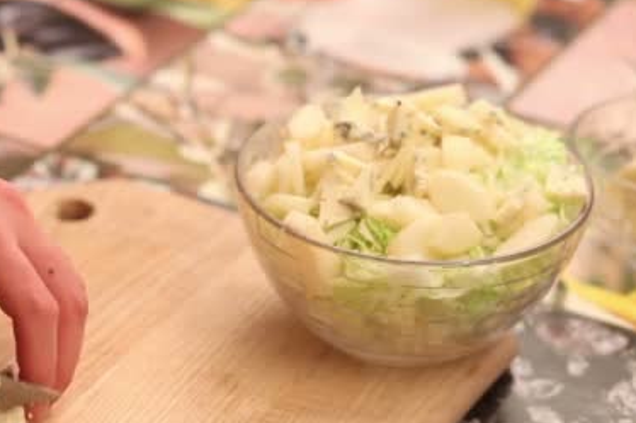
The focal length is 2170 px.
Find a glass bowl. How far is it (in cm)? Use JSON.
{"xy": [397, 287], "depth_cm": 111.3}
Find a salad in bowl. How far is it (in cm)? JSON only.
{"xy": [412, 221], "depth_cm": 111.2}
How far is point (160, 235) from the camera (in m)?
1.285
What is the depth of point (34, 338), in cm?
108.5
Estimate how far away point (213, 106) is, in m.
1.462
